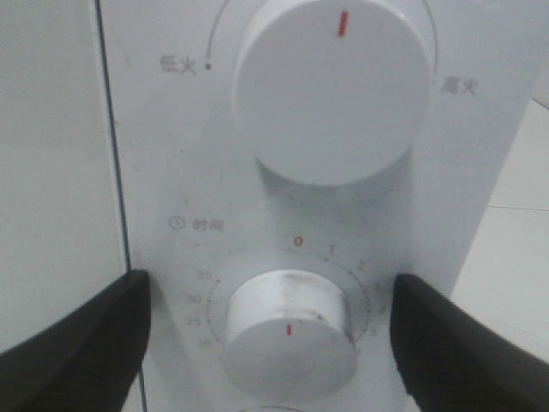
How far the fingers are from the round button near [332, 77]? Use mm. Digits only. 68
